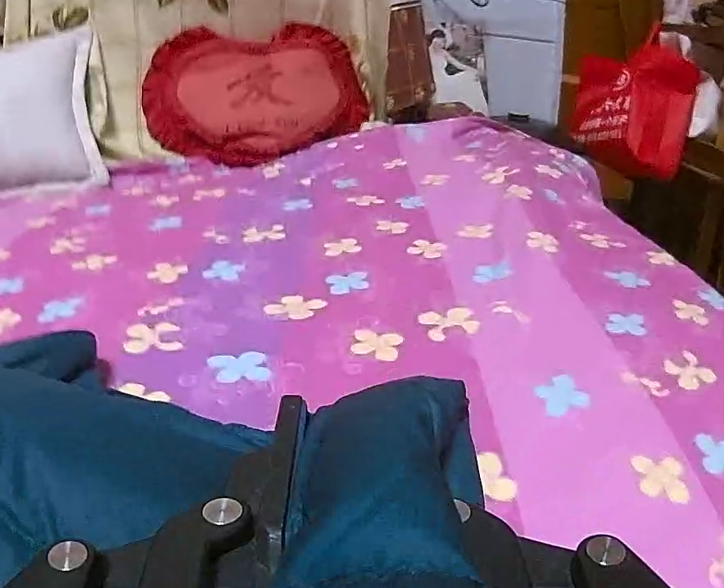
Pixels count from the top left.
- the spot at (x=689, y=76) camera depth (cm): 87
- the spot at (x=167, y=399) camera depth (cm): 29
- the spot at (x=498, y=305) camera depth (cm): 40
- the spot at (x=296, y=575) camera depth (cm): 7
